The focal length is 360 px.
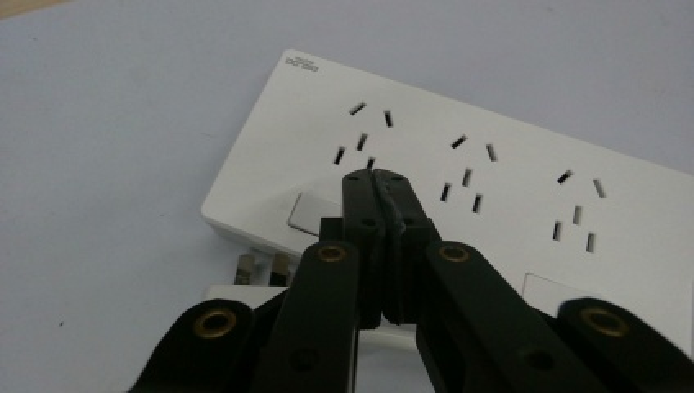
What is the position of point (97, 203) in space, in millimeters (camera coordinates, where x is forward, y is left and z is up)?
(158, 112, -3)

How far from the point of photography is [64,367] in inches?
5.33

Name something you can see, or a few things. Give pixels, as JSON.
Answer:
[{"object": "grey switch", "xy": [313, 215]}]

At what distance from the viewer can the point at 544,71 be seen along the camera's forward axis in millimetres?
188

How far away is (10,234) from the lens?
0.500 ft

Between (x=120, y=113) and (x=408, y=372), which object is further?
(x=120, y=113)

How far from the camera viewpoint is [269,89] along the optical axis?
152 mm

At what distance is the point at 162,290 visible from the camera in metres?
0.146

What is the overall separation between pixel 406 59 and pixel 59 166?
0.581 ft

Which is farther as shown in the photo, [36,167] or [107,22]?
[107,22]

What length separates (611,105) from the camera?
18.1 centimetres

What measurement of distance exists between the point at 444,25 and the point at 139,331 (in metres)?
0.210

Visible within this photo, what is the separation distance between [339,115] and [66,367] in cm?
14.5

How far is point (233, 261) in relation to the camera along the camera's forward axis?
0.495 feet

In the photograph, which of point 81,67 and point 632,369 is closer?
point 632,369

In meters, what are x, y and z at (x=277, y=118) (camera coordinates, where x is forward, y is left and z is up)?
(0.147, 0.029, 0.032)

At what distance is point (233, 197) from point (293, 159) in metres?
0.027

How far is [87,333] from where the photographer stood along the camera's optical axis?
0.140 metres
